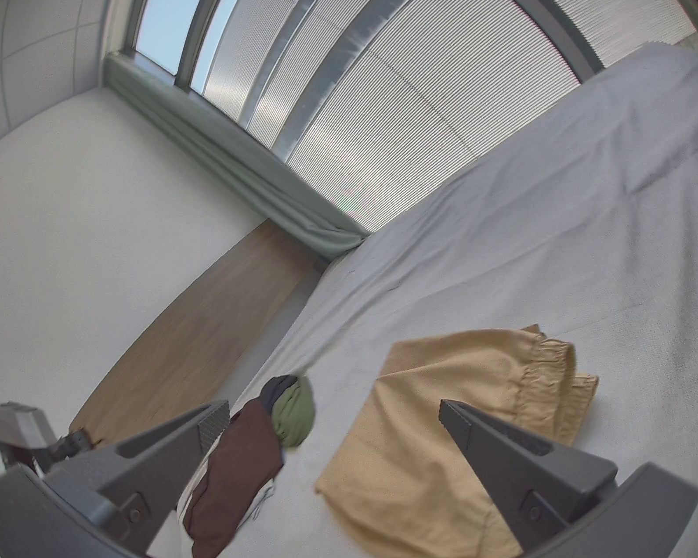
When the spot at pixel (227, 480) and the spot at pixel (144, 401) are compared by distance to the camera, the closer is the spot at pixel (227, 480).
The scene depth at the spot at pixel (236, 231) is 117.8 cm.
The spot at pixel (190, 351) is at a depth of 77.5 cm.
The camera sees the spot at pixel (184, 128) at a depth of 101.6 cm.
The picture puts the spot at pixel (219, 485) at a depth of 31.9 cm.
The estimated distance from the spot at pixel (184, 128) to the spot at pixel (227, 480) is 166.3 cm.
Relative to the camera, the spot at pixel (370, 310) sits at a depth of 54.5 cm.
